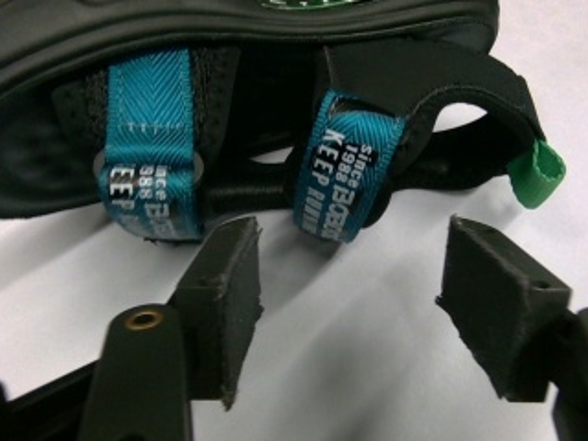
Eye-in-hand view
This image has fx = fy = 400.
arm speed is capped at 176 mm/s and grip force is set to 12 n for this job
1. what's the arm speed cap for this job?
176 mm/s
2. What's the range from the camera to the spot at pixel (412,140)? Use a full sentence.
The camera sees the spot at pixel (412,140) at a depth of 0.112 metres.
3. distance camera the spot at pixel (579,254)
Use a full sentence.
The distance between the lens and the spot at pixel (579,254) is 0.144 metres.
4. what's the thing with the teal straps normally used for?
wearing on your foot
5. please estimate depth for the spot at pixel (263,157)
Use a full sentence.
The range from the camera to the spot at pixel (263,157) is 0.176 metres.
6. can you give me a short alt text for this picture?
robot gripper near a black strappy sandal on a white surface
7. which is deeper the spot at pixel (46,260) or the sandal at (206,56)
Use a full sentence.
In terms of distance to the camera, between the spot at pixel (46,260) and the sandal at (206,56) the larger belongs to the spot at pixel (46,260).
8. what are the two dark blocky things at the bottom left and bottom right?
the gripper's jaws
